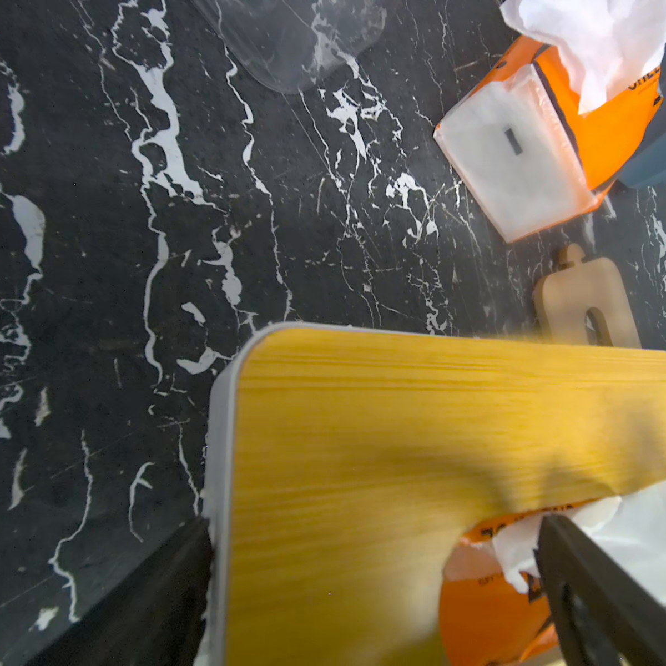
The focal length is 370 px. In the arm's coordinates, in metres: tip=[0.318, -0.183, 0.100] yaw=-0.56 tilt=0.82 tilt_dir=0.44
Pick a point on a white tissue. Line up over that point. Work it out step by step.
White tissue: pixel (609, 35)
Going straight down, the gripper lands at: (382, 536)
Error right in the picture ≈ 0.152 m
Error up in the picture ≈ 0.224 m
Picture right, in the arm's axes = (cos(yaw), sin(yaw)) = (cos(-0.56), sin(-0.56)) = (0.847, -0.531)
Picture up, in the arm's axes = (-sin(yaw), cos(yaw)) = (0.531, 0.847)
Move = error right * picture right + error up * picture up = 0.152 * (0.847, -0.531) + 0.224 * (0.531, 0.847) = (0.248, 0.109) m
Goal = tip + move = (0.318, -0.183) + (0.248, 0.109) = (0.566, -0.074) m
Distance to move = sqrt(0.248^2 + 0.109^2) = 0.271 m
Lined up before moving (within 0.02 m)? 0.271 >= 0.02, so no
